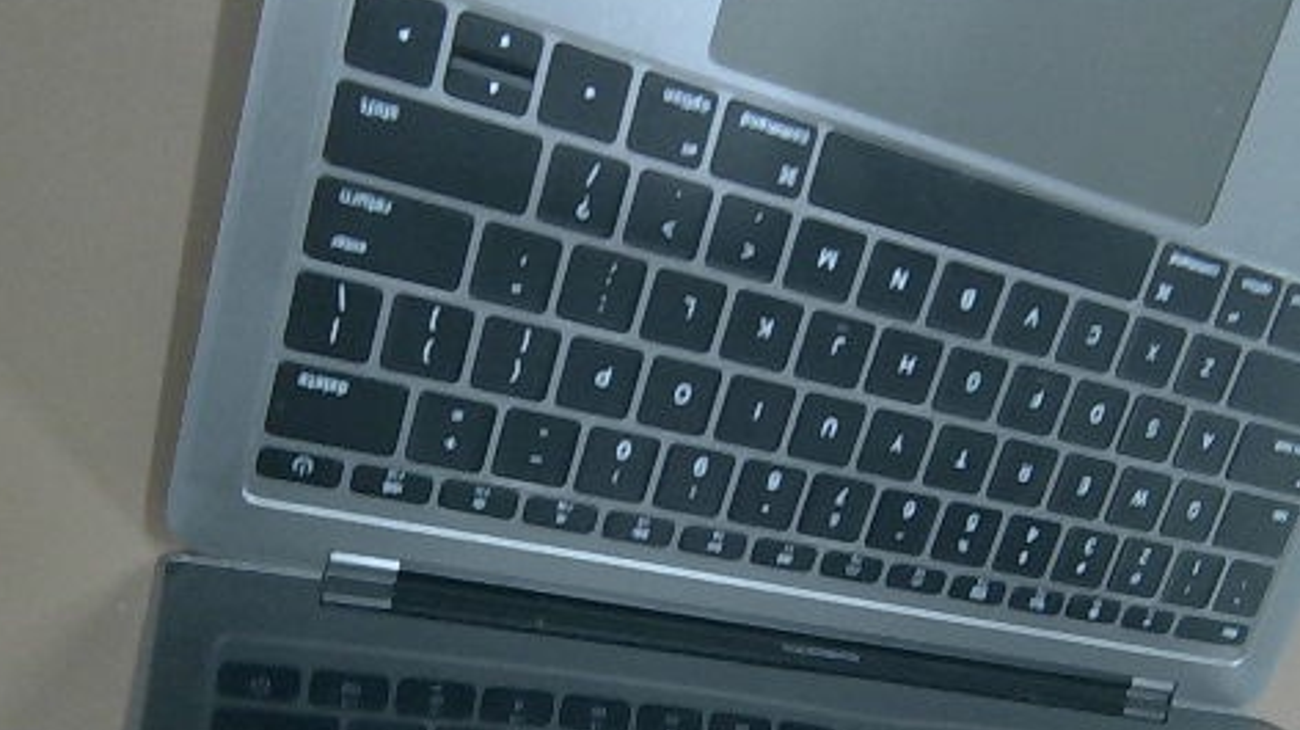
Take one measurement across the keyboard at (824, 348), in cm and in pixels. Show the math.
Actual size ≈ 10.4 cm
Edge pixels: (770, 583), (872, 143)
Size in pixels = √((872 − 770)² + (583 − 143)²) = 452 px
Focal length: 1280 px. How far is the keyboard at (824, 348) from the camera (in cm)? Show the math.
Depth = focal length × actual size ÷ size in pixels = 1280 × 10.4 ÷ 452 = 29.5 cm
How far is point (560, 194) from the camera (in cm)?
26.5
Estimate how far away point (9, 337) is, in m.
0.25
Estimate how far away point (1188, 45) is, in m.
0.30
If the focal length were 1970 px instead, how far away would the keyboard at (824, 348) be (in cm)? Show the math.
Depth = focal length × actual size ÷ size in pixels = 1970 × 10.4 ÷ 452 = 45.3 cm
